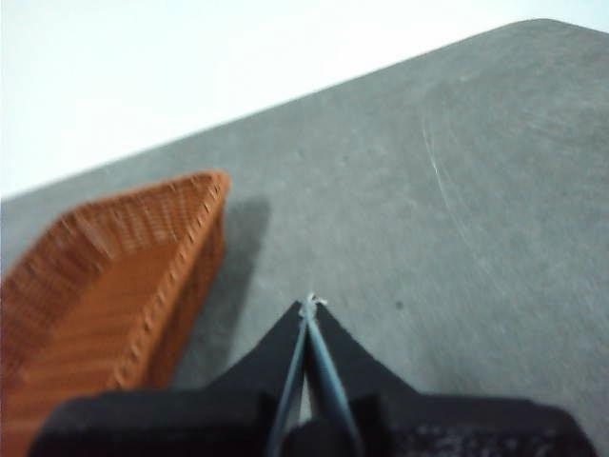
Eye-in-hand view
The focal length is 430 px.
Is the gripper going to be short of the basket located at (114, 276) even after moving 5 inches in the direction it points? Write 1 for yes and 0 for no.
1

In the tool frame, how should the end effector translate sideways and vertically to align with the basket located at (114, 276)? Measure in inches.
left by 7.5 inches / down by 4.8 inches

